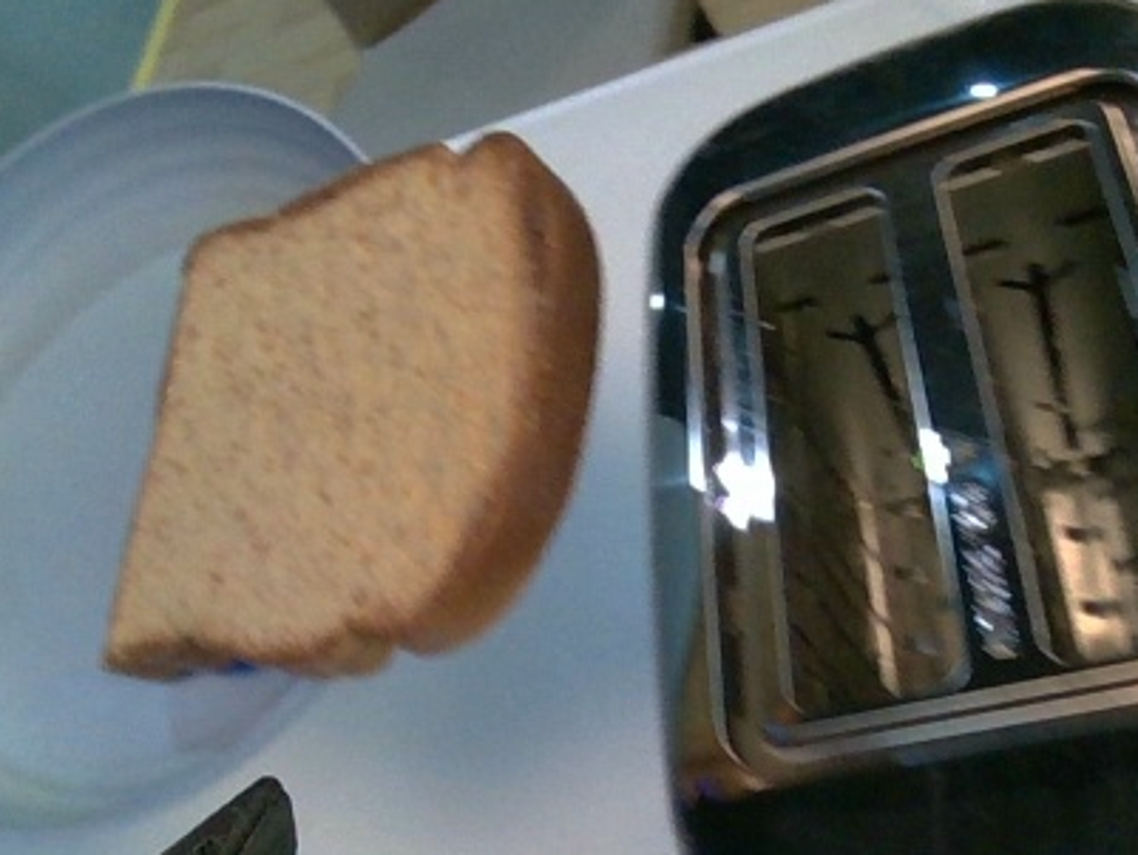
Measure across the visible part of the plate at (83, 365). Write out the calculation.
True size ≈ 19.9 cm
Edge pixels: (40, 823), (108, 102)
Apparent size = √((108 - 40)² + (823 - 102)²) = 724 px
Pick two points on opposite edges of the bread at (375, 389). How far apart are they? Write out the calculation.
True size ≈ 11.7 cm
Edge pixels: (312, 676), (430, 146)
Apparent size = √((430 - 312)² + (676 - 146)²) = 543 px
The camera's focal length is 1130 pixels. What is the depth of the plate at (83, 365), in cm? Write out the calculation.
Depth = focal length · true size / apparent size = 1130 · 19.9 / 724 = 31.1 cm
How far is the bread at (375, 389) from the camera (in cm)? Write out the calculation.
Depth = focal length · true size / apparent size = 1130 · 11.7 / 543 = 24.3 cm
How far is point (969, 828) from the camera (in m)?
0.212
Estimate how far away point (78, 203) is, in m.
0.332
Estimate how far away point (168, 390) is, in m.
0.289
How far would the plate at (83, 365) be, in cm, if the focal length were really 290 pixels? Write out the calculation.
Depth = focal length · true size / apparent size = 290 · 19.9 / 724 = 8.0 cm
